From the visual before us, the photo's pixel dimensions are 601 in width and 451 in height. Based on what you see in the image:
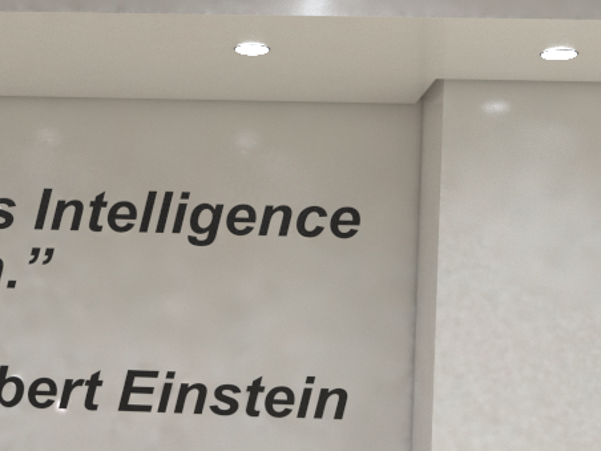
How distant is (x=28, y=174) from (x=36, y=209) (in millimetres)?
251

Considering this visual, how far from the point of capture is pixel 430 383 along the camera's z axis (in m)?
7.55

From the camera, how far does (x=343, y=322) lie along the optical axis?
27.1 feet

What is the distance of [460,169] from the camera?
296 inches

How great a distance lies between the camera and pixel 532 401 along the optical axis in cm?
743

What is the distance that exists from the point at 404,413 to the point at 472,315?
3.68ft

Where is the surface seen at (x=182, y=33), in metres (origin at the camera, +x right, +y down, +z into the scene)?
(-0.63, -1.02, 6.37)

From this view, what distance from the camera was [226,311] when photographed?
8228mm

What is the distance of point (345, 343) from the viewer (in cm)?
825

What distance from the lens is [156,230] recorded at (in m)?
8.25

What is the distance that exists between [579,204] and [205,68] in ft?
8.01

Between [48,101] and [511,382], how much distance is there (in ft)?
12.1

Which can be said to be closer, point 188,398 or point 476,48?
point 476,48

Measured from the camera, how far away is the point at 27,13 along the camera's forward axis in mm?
5959

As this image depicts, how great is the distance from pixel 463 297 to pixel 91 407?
2685 millimetres

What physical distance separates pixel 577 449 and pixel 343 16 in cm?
317

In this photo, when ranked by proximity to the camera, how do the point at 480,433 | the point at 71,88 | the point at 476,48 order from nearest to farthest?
the point at 476,48
the point at 480,433
the point at 71,88

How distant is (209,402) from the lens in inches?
322

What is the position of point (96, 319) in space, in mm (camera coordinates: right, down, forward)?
(-1430, 659, 8178)

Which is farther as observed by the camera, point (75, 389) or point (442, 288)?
point (75, 389)

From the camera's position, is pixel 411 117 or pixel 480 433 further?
pixel 411 117

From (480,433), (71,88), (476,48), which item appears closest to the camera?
(476,48)

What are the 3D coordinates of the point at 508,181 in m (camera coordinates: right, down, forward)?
(1.27, -0.26, 7.53)
